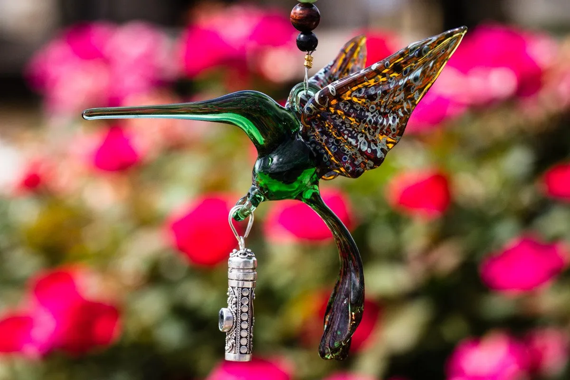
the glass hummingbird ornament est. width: 10 cm
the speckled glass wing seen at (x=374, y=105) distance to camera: 36 cm
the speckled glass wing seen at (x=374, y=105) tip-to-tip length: 6 cm
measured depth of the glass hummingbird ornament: 37 cm
